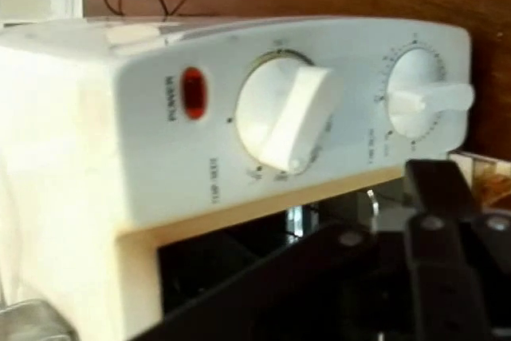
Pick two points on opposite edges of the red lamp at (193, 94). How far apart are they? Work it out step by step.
True span: about 1.6 cm
Edges: (193, 67), (193, 119)
Span in the image = 119 - 67 = 52 px
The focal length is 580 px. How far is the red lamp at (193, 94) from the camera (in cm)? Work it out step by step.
Depth = focal length * true span / span in the image = 580 * 1.6 / 52 = 17.8 cm
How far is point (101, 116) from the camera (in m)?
0.17
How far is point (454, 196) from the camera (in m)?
0.14
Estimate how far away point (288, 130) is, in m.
0.19
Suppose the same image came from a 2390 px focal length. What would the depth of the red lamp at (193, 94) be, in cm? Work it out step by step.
Depth = focal length * true span / span in the image = 2390 * 1.6 / 52 = 73.5 cm
